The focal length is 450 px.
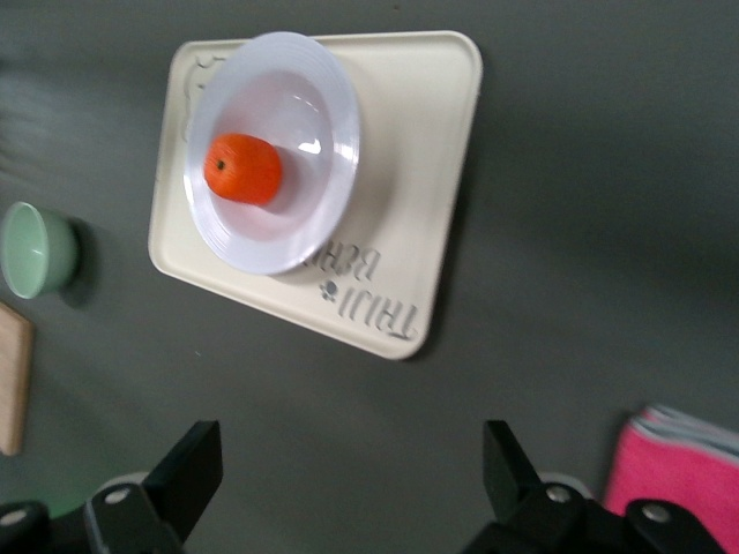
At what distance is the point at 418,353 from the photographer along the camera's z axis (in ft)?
1.238

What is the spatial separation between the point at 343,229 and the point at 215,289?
0.587ft

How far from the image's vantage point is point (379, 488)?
400 mm

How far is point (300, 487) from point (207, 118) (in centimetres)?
40.5

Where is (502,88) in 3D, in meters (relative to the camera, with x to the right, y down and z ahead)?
(0.097, -0.144, 0.336)

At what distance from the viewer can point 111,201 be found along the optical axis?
0.613m

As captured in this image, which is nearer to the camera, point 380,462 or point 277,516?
point 380,462

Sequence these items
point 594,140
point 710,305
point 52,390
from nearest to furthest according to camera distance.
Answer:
point 710,305
point 594,140
point 52,390

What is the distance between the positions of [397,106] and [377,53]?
53 mm

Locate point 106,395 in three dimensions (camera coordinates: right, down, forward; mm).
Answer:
(-381, 167, 632)

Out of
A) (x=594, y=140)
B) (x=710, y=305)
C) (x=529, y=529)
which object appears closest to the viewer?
(x=529, y=529)

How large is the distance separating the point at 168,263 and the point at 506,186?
412 millimetres

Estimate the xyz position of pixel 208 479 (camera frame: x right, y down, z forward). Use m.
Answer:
(-0.053, 0.064, 0.141)

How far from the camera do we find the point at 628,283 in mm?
296

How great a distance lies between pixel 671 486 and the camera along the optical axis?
0.273 m

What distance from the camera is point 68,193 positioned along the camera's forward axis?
67.2 cm

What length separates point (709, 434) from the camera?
27.0 cm

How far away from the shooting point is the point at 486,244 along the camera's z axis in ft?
1.131

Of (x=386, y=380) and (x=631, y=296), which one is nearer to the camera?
(x=631, y=296)

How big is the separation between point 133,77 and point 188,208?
21.2 cm

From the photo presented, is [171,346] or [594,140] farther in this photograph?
[171,346]

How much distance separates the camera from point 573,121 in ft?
1.020

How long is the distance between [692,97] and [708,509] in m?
0.251
